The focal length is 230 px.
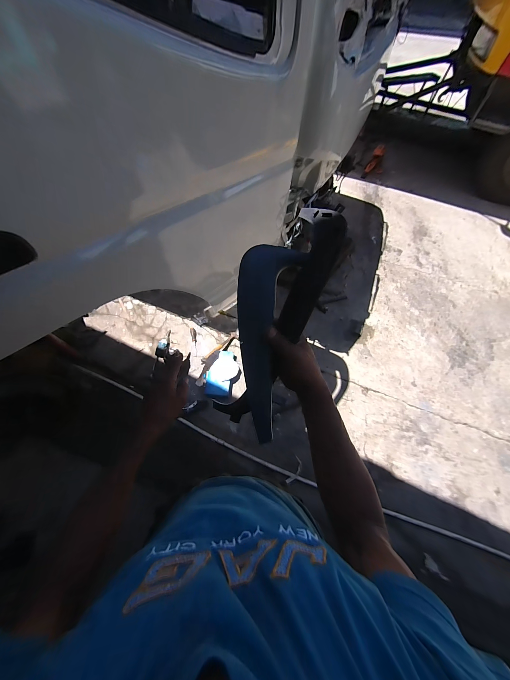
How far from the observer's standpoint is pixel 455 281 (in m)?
1.95

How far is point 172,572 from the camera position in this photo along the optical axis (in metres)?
0.22

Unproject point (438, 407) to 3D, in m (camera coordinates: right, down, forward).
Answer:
(1.163, 0.429, 1.461)

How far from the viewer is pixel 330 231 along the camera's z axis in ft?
1.17

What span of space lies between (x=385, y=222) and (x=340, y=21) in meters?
1.99

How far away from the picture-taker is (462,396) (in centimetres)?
149.1

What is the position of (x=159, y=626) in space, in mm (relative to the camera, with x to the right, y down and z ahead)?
(-73, 220, 177)

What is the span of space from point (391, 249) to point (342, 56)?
174.5cm

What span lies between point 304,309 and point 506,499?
1731 mm

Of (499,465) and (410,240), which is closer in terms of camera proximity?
(499,465)

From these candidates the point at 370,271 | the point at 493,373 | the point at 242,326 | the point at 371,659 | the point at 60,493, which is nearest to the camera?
the point at 371,659

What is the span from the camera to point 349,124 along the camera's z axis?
886 mm

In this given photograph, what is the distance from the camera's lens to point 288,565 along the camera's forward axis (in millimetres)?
224

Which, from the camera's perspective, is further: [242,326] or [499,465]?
[499,465]

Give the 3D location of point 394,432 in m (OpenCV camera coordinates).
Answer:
(0.830, 0.551, 1.365)

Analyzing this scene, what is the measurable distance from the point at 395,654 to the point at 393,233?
8.768 ft

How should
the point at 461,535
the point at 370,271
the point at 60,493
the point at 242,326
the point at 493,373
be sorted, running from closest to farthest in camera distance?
the point at 242,326, the point at 461,535, the point at 60,493, the point at 493,373, the point at 370,271

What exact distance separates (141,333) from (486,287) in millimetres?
2758

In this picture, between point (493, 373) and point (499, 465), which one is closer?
point (499, 465)

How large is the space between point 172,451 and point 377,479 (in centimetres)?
117.1

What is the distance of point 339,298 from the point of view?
184.0 cm

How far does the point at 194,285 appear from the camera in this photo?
59.57 inches

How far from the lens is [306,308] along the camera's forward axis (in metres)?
0.37
